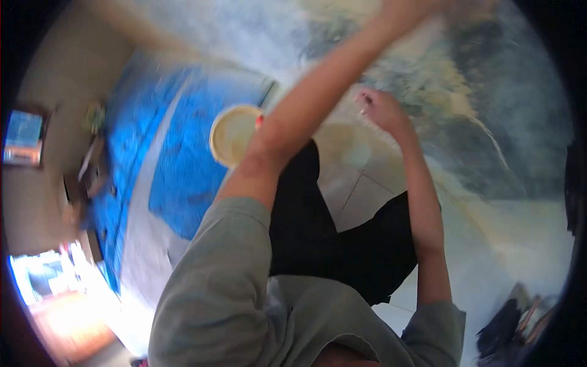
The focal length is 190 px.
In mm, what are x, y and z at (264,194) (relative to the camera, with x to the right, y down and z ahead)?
(-29, 7, 202)

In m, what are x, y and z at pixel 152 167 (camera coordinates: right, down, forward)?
(-0.665, -0.095, 0.718)

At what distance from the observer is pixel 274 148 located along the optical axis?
8.40 inches

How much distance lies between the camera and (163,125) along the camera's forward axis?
71.6 centimetres

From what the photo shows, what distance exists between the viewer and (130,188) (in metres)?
0.74

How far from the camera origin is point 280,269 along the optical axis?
1.303 feet

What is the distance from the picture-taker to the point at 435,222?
260 mm

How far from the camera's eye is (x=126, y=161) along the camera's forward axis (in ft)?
2.46

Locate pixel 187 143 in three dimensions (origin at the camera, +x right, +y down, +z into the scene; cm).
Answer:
(-44.3, -19.1, 70.2)

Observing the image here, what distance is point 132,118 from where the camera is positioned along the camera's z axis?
29.38 inches

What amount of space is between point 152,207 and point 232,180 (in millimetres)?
787

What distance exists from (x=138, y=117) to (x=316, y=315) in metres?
1.18

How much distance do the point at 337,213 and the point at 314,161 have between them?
292 millimetres

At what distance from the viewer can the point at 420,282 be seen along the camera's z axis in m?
0.25

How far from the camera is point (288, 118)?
20.2 centimetres
